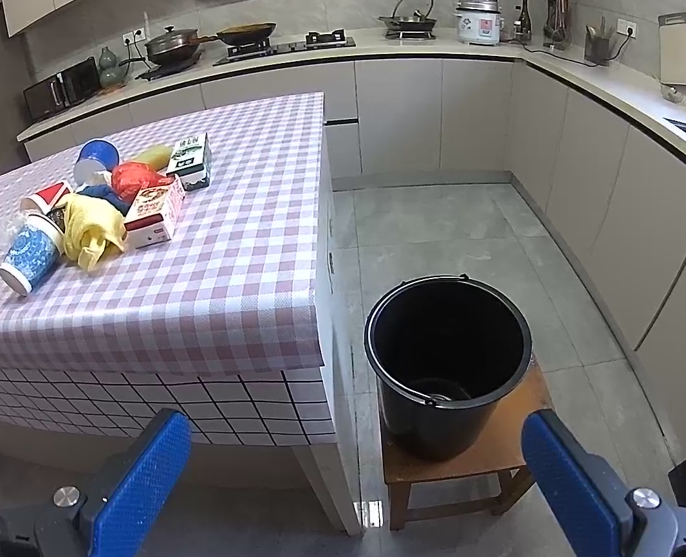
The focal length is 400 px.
Q1. Distance of pixel (211, 72) from the lens? Tell me briefly.
A1. Pixel (211, 72) sits 173.5 centimetres from the camera.

Q2. Roughly how far is pixel (211, 72) from pixel (394, 434) in the actual scene? Tell me briefly.
A2. From pixel (211, 72) to pixel (394, 434) it is 187.3 centimetres.

Q3. how far between pixel (549, 543) and pixel (70, 229)
Tell me briefly.
A3. Between pixel (549, 543) and pixel (70, 229), the distance is 124.4 centimetres.

Q4. distance from camera to pixel (208, 469)? Tell me briefly.
A4. The picture puts pixel (208, 469) at a depth of 93.5 centimetres.

Q5. Nearer to camera: pixel (241, 454), or pixel (70, 229)? Use a full sentence.
A5. In the depth comparison of pixel (241, 454) and pixel (70, 229), the closer one is pixel (70, 229).

Q6. How far away does pixel (55, 379) sit from the point where this was shot? Tell me briefly.
A6. In camera coordinates, pixel (55, 379) has a depth of 39.5 centimetres.

Q7. Nearer to camera: pixel (394, 434), or pixel (549, 543)? Use a full sentence.
A7. Of pixel (394, 434) and pixel (549, 543), the shallower in depth is pixel (394, 434).

